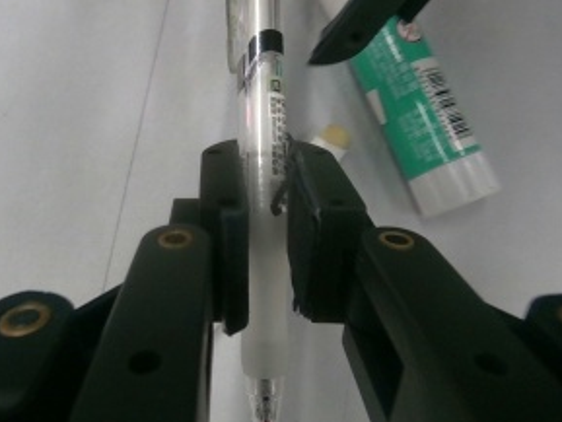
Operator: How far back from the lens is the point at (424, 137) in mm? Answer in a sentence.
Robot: It's 142 mm away.
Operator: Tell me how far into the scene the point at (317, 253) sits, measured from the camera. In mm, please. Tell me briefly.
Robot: About 84 mm.
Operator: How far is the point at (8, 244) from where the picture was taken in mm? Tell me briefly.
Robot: Estimated at 146 mm.
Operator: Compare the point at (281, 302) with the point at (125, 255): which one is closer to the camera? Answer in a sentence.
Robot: The point at (281, 302) is nearer the lens.
